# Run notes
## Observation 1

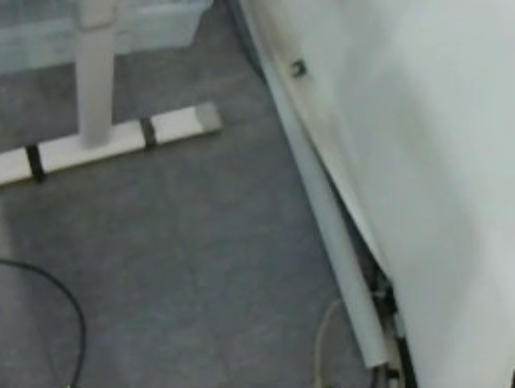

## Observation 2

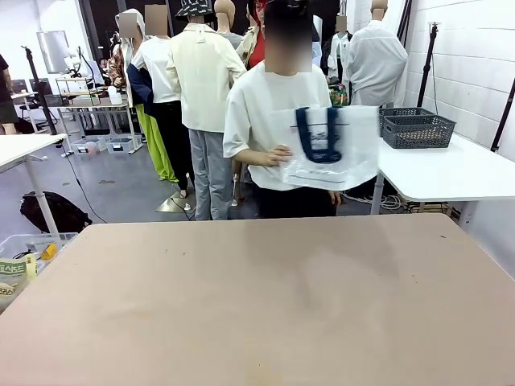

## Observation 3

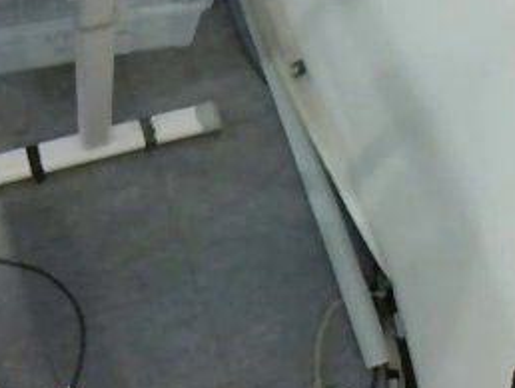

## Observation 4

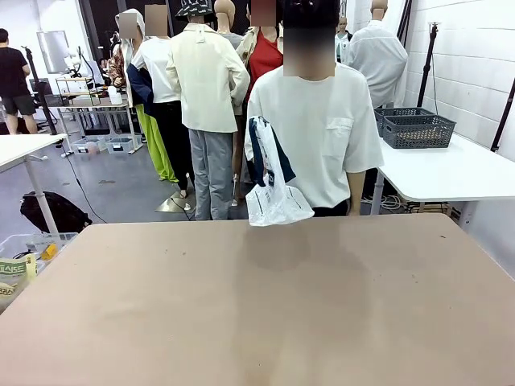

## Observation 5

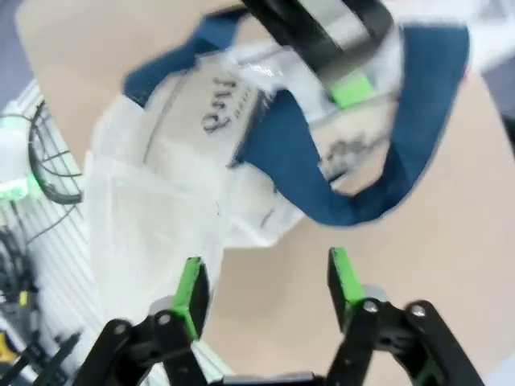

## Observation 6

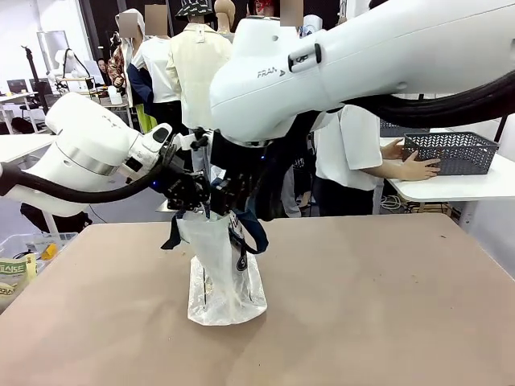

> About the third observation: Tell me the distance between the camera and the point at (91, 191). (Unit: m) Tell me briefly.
The camera is 1.34 metres from the point at (91, 191).
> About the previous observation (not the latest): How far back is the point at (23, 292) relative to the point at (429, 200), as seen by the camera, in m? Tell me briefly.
The point at (23, 292) is farther by 0.15 metres.
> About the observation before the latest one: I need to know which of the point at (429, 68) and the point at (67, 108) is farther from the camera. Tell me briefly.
The point at (67, 108), I'd say.
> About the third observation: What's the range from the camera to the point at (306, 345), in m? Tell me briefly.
Maybe 1.29 metres.
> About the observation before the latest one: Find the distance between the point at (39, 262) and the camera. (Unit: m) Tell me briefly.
0.55 metres from the camera.
